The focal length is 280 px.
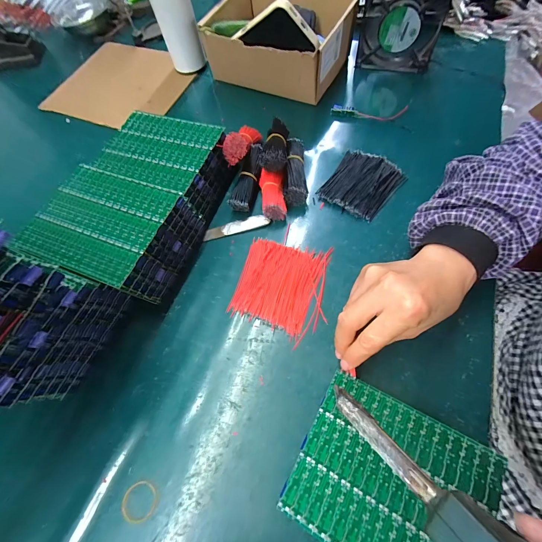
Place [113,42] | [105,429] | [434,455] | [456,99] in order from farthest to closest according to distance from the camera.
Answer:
[113,42], [456,99], [105,429], [434,455]

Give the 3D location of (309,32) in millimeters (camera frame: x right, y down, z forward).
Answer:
(52, -316, 366)

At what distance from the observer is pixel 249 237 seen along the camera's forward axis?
1.209 ft

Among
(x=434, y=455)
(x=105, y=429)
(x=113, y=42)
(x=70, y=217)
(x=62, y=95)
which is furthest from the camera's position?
(x=113, y=42)

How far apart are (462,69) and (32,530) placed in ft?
2.711

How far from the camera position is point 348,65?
20.36 inches

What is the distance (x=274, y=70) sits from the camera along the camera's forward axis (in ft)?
1.448

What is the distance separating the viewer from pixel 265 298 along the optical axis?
1.041 feet

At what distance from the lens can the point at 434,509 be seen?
15.2 cm

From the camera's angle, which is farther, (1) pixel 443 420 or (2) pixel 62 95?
(2) pixel 62 95

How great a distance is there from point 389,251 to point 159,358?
0.299m

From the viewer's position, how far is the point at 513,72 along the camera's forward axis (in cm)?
63.5

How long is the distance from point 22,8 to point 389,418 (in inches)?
45.44

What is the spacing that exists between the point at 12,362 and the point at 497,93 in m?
0.719

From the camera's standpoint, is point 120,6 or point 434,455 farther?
point 120,6

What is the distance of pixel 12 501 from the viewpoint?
0.264 m

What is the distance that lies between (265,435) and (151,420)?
0.118 meters

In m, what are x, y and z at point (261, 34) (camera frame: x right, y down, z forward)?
(-0.014, -0.344, 0.400)

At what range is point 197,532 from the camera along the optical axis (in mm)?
238

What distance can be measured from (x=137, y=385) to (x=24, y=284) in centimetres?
15.2

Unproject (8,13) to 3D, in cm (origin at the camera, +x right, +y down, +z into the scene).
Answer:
(-65.8, -64.4, 69.1)

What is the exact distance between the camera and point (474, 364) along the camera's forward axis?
274 mm

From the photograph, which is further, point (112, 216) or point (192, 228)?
point (192, 228)
